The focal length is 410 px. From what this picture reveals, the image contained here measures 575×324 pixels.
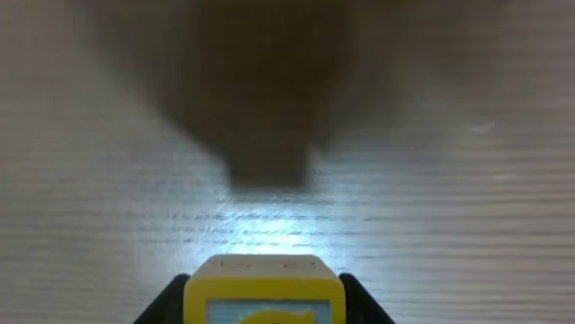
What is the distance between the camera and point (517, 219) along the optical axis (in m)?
0.13

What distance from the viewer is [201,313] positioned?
0.08 metres

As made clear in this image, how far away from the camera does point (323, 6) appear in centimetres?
10.9

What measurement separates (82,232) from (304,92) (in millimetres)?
86

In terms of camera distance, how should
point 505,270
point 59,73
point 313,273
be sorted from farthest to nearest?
point 505,270 > point 59,73 > point 313,273

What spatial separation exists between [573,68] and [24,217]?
0.17m

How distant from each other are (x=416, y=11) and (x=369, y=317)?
0.08 m

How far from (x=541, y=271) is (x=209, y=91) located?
0.398 feet

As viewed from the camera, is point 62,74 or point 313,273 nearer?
point 313,273

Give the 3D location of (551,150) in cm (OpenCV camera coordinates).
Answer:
(7.7, -0.4, 12.5)

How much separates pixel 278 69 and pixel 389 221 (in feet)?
0.19

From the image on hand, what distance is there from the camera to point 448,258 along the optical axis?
0.14 metres

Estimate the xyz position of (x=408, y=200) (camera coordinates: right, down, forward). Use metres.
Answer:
(0.037, 0.012, 0.129)

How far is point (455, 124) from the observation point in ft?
0.40

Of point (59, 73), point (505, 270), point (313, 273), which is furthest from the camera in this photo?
point (505, 270)

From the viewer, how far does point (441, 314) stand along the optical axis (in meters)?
0.14

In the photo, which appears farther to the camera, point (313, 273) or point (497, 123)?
point (497, 123)

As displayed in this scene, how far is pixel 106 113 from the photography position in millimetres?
117

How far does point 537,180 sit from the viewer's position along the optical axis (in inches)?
5.03

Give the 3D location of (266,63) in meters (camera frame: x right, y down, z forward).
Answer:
(-0.006, -0.028, 0.113)

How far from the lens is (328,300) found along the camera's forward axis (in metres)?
0.08

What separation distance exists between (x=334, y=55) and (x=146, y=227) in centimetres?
7.9

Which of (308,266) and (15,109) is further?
(15,109)
